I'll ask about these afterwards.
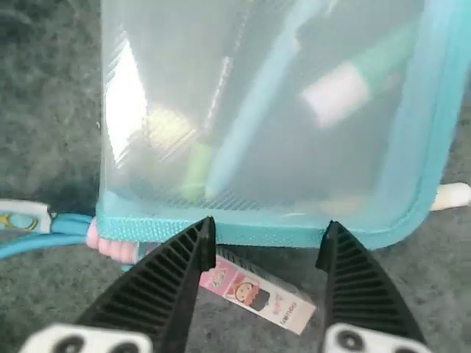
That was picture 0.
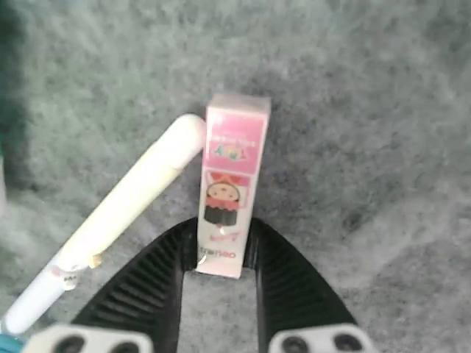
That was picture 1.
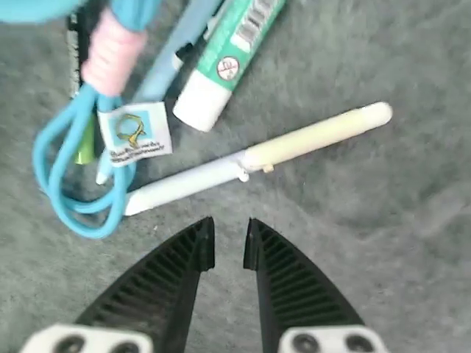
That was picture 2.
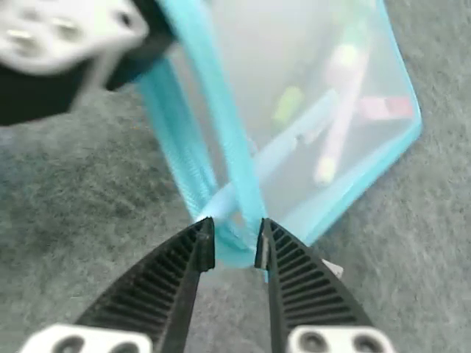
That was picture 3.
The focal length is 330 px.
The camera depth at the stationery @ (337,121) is 9.4 inches.
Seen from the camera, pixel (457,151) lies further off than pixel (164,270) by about 6.8 inches.
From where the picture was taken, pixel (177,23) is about 4.3 inches away.
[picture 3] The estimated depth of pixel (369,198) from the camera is 9.8 inches.
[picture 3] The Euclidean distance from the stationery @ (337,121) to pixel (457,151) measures 4.4 inches.
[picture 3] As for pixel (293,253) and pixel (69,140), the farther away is pixel (69,140).
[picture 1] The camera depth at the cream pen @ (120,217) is 4.3 inches.
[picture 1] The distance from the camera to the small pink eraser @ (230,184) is 3.7 inches.
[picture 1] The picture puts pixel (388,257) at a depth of 4.7 inches.
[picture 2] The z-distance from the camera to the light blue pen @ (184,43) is 5.8 inches.
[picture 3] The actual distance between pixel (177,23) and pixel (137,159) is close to 4.9 inches.
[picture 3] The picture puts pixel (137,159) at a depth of 8.6 inches.
